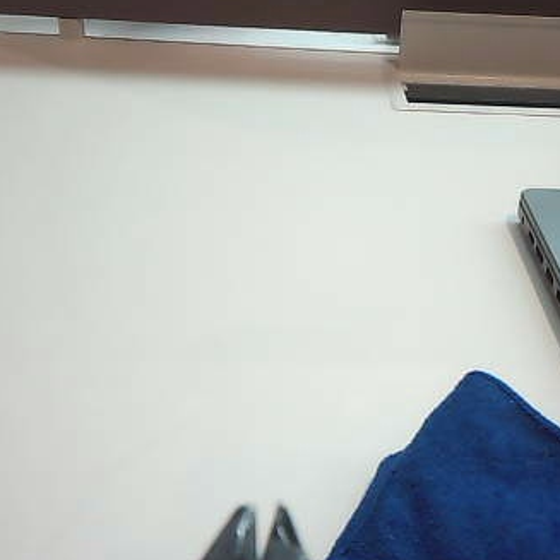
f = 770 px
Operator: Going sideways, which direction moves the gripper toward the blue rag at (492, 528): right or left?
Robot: right
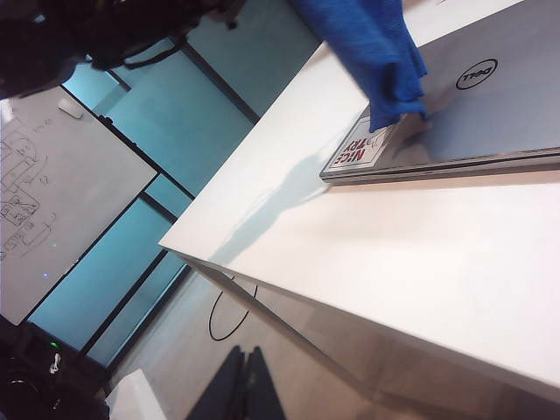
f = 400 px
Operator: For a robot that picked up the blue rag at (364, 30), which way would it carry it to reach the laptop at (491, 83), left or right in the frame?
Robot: right
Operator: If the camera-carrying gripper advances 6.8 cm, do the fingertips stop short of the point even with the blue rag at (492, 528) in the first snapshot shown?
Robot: yes
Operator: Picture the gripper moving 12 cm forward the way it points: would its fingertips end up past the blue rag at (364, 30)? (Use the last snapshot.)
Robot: no
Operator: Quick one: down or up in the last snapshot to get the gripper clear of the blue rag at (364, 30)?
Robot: down
